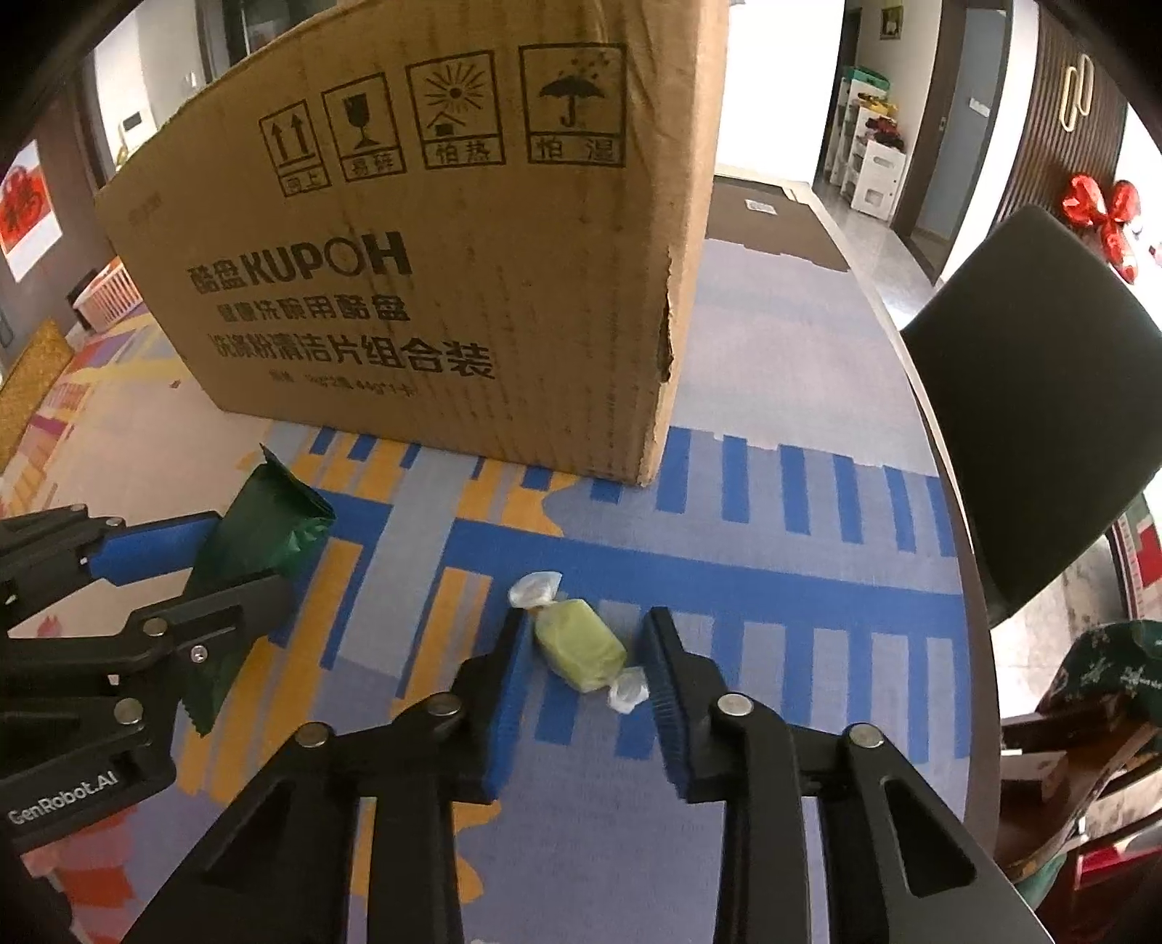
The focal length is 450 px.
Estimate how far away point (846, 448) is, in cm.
16.4
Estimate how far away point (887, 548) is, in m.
0.139
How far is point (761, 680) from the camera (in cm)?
11.8
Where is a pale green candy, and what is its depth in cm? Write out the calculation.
Location: (574, 637)
Edges: (550, 667), (604, 623)
Span in pixels = sqrt((604 - 550)**2 + (667 - 623)**2) = 70 px
Physical span ~ 1.9 cm
Depth = focal length * physical span / span in pixels = 450 * 1.9 / 70 = 12.2 cm
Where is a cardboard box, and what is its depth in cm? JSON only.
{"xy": [425, 221], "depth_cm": 7.6}
